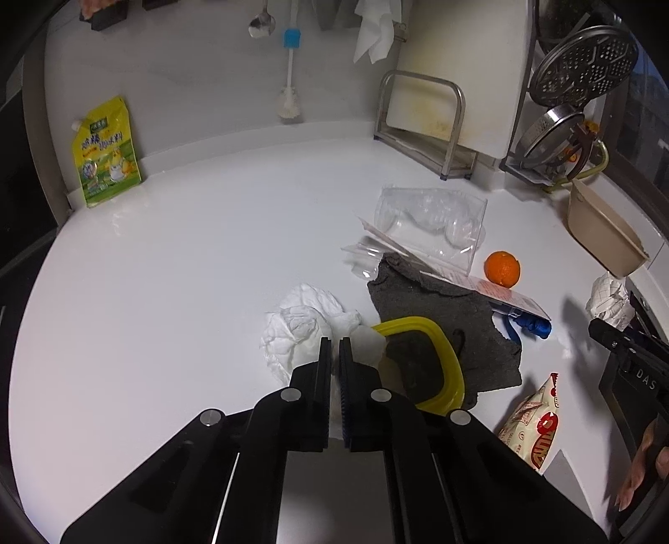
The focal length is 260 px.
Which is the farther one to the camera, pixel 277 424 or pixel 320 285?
pixel 320 285

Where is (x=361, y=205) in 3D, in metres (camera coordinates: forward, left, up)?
(0.297, -0.032, 0.090)

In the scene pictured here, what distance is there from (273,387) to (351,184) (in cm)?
27.9

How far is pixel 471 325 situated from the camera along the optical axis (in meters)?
0.153

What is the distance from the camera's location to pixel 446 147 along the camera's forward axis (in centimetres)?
39.4

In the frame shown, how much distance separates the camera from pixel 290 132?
1.424 feet

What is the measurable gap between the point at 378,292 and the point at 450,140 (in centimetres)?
31.2

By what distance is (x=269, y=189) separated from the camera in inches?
12.39

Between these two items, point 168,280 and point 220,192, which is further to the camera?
point 220,192

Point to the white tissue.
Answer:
[293,335]

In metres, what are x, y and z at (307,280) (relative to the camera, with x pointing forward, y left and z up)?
(0.209, 0.022, 0.000)

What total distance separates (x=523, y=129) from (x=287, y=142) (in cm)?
45.1

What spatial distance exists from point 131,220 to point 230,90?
274 millimetres

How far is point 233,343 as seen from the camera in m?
0.164

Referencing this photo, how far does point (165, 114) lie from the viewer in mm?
301

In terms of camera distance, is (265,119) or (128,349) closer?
(128,349)

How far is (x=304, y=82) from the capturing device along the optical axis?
371 mm

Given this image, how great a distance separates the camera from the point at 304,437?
64 mm
